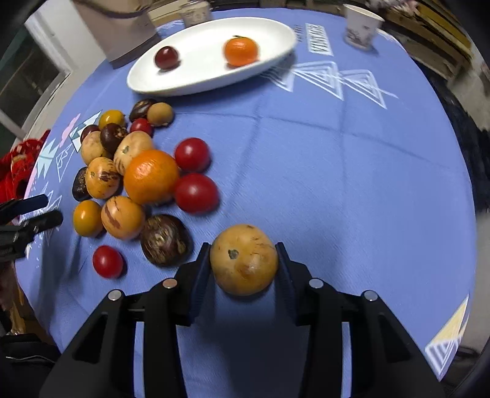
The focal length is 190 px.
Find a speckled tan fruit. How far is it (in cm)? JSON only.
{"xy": [244, 260], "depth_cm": 9.7}
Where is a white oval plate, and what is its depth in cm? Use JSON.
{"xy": [196, 82], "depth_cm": 15.3}
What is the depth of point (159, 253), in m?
0.121
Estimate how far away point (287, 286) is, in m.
0.081
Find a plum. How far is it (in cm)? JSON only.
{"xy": [166, 57], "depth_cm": 20.0}
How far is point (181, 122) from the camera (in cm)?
18.4
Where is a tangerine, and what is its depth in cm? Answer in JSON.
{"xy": [240, 50], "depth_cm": 17.0}
